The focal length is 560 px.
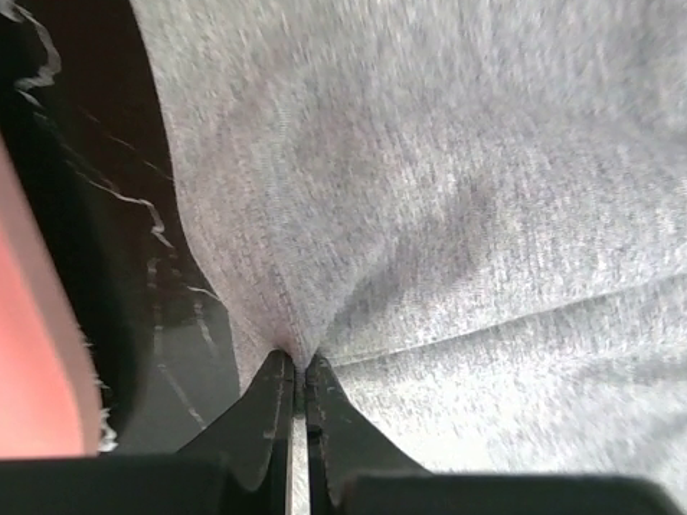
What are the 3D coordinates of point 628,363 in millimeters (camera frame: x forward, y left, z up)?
(181, -91, -34)

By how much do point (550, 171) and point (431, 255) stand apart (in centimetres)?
4.1

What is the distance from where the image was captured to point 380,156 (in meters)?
0.17

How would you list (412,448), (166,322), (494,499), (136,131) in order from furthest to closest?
1. (166,322)
2. (136,131)
3. (412,448)
4. (494,499)

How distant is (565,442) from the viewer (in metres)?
0.20

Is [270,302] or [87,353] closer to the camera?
[270,302]

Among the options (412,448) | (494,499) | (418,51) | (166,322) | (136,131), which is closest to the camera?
(494,499)

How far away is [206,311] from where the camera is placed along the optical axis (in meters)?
0.20

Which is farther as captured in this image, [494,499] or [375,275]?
[375,275]

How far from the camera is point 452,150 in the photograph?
16.6 centimetres

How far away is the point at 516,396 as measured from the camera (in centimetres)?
19.3

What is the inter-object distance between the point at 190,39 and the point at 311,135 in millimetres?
43

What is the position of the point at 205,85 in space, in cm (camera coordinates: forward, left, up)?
(16.4, 4.0, 5.0)

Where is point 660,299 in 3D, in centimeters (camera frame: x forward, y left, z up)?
(17.3, -9.5, -1.3)

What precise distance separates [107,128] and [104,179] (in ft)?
0.06

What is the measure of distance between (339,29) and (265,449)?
0.387 ft

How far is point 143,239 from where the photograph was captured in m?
0.19

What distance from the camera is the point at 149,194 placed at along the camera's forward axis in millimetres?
187

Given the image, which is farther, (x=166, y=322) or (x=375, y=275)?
(x=166, y=322)

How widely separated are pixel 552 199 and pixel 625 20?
48mm

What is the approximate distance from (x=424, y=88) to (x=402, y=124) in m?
0.01

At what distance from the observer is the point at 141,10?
0.514ft

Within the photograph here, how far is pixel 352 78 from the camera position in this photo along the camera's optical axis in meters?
0.16
